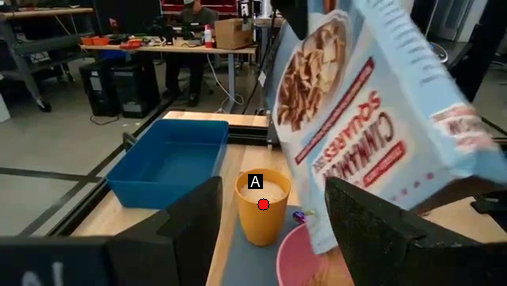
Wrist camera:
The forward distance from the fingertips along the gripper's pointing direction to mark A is 19.4cm.
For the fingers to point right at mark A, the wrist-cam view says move down.
